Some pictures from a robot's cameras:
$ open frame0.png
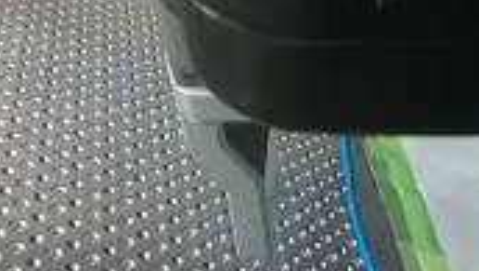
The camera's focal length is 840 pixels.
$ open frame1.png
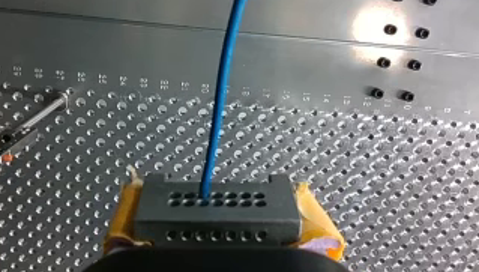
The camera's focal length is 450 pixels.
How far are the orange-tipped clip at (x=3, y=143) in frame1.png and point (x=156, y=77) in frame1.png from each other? 16.6 centimetres
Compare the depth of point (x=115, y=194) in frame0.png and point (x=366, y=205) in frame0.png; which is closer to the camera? Point (x=115, y=194) in frame0.png
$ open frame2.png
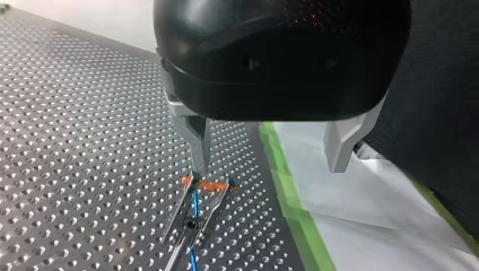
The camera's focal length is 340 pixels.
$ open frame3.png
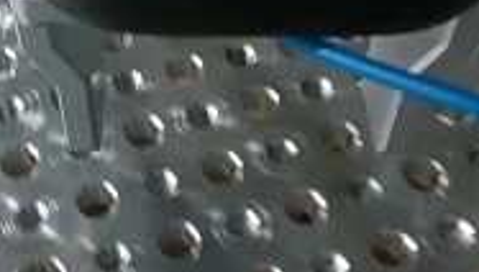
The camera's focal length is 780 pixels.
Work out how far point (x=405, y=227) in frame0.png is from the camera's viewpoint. 63.6 centimetres
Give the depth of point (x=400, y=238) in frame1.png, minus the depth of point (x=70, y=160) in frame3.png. 33.3 centimetres
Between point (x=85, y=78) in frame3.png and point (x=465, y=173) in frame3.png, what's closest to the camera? Point (x=85, y=78) in frame3.png
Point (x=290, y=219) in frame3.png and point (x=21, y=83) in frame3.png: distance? 7.0 centimetres
